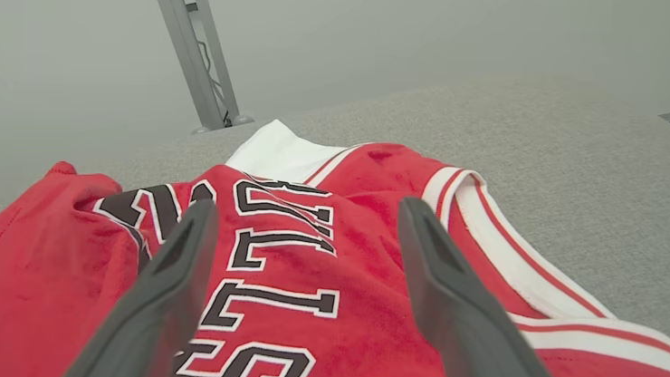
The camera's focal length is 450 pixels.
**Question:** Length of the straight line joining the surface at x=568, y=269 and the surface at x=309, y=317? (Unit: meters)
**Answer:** 0.131 m

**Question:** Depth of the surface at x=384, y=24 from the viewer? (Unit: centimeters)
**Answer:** 67.3 cm

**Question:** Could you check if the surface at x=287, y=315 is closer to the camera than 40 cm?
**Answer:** yes

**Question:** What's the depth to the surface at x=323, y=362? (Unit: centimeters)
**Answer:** 19.1 cm

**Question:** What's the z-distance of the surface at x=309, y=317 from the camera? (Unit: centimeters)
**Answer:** 20.4 cm

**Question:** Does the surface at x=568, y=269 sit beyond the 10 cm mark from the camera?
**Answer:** yes

